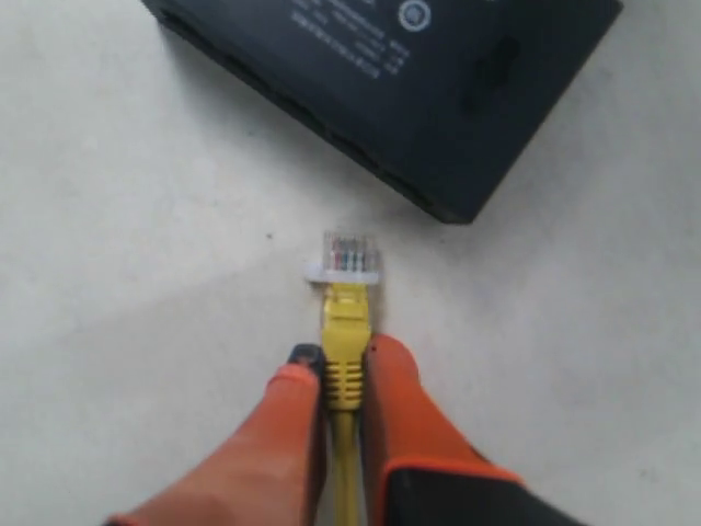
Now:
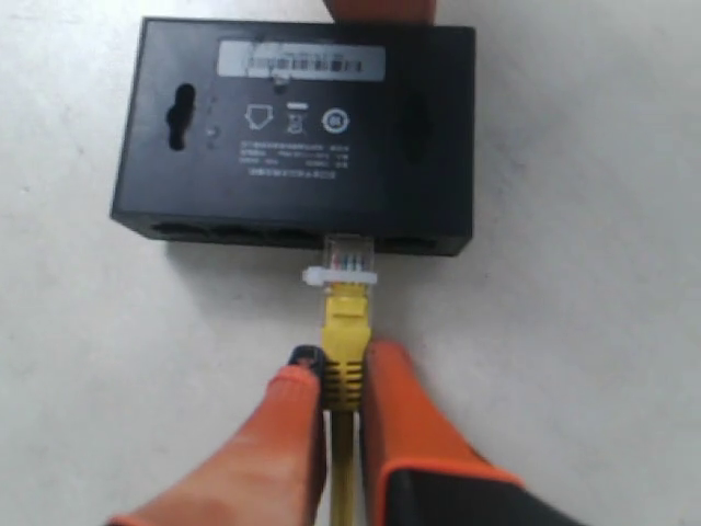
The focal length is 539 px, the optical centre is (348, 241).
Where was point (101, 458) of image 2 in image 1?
[47, 300]
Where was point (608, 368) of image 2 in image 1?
[608, 352]
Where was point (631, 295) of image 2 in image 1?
[658, 285]
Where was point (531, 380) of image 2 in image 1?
[527, 343]
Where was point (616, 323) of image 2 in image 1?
[632, 310]
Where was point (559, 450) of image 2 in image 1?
[531, 418]
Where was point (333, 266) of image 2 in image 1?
moved
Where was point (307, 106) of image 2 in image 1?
out of view
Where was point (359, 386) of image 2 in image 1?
moved
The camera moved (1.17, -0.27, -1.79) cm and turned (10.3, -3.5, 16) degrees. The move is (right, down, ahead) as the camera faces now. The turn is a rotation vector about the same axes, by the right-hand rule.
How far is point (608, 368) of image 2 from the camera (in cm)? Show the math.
Match in image 1: (608, 352)
Lens distortion: small
Corrected for the turn = (608, 352) rotated by (-10.3, 3.5, -16) degrees = (699, 373)
Disparity in x = 699 - 608 = 91 px
Pixels from centre = 699 - 348 = 351 px
Depth = (focal length * move right - pixels from centre * move ahead) / disparity = (539 * 1.17 - 351 * (-1.79)) / 91 = (630.63 - (-628.29)) / 91 = 1258.92 / 91 = 13.8 cm
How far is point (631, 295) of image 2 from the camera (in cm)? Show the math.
Match in image 1: (658, 285)
Lens distortion: small
Corrected for the turn = (658, 285) rotated by (-10.3, 3.5, -16) degrees = (723, 289)
Disparity in x = 723 - 631 = 92 px
Pixels from centre = 723 - 348 = 375 px
Depth = (focal length * move right - pixels from centre * move ahead) / disparity = (539 * 1.17 - 375 * (-1.79)) / 92 = (630.63 - (-671.25)) / 92 = 1301.88 / 92 = 14.2 cm
